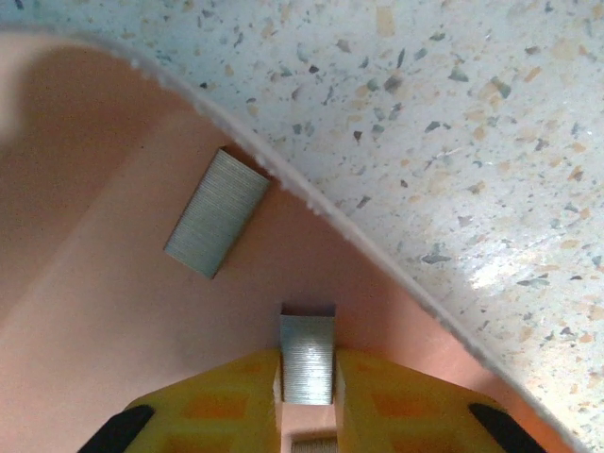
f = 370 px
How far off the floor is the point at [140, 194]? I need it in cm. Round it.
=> About 0 centimetres
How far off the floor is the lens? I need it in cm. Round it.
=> About 8 centimetres
